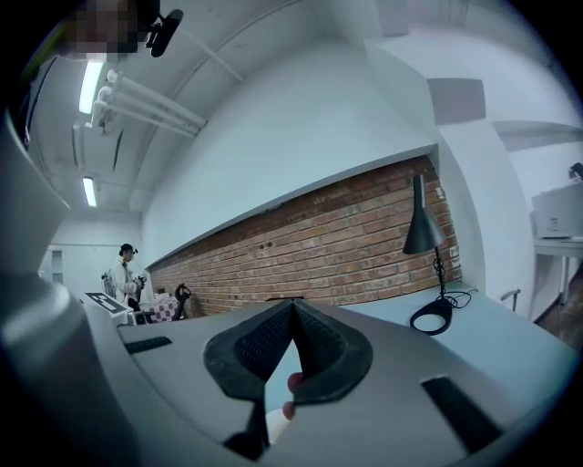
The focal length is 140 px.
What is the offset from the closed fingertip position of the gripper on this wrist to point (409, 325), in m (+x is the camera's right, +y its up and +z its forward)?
(0.419, -0.282, 0.242)

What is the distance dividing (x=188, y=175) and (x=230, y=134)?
0.761 metres

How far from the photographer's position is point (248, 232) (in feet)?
3.270

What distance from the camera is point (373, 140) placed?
53.1cm

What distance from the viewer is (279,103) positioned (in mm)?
774

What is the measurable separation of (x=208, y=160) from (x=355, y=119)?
1.259 metres

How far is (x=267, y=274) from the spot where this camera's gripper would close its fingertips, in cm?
85.5

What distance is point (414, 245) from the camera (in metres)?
0.345

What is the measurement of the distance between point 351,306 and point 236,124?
1582mm

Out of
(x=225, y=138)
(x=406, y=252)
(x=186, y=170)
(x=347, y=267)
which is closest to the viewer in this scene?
(x=406, y=252)

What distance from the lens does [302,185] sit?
67.9 centimetres

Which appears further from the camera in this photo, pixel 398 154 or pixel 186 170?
pixel 186 170

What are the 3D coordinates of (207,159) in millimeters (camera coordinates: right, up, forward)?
(-839, 699, 1110)

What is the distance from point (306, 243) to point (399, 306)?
57.6 centimetres

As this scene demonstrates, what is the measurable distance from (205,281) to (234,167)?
1.153 meters

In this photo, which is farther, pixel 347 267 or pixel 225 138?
pixel 225 138

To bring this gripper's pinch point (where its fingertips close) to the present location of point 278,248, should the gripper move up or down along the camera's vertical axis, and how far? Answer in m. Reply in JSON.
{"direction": "down", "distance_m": 0.056}

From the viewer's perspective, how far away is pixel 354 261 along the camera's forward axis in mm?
679

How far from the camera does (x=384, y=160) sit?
1.745 feet

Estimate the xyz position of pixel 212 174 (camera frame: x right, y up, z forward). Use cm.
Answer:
(-70.6, 49.3, 104.1)

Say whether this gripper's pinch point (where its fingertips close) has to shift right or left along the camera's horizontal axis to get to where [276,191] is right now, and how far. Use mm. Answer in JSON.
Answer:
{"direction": "left", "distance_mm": 92}

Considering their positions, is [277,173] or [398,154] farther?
[277,173]

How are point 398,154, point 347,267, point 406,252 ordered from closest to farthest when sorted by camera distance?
point 406,252 < point 398,154 < point 347,267

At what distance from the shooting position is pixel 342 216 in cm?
71.8

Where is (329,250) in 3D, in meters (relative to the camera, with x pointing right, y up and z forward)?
(0.193, -0.103, 0.740)

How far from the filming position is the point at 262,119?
82.9 centimetres

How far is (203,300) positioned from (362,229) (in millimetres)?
1668
